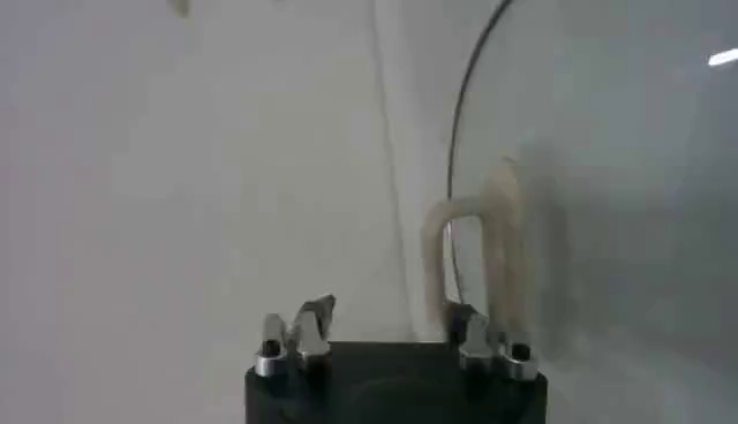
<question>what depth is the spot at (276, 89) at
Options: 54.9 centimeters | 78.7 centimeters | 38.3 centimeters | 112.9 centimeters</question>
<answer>54.9 centimeters</answer>
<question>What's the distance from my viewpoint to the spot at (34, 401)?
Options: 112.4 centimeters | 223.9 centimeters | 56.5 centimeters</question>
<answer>56.5 centimeters</answer>
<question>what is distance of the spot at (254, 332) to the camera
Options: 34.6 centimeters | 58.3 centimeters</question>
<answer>58.3 centimeters</answer>
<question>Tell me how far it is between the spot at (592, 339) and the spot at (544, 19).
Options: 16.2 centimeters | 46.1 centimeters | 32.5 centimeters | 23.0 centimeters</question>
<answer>16.2 centimeters</answer>
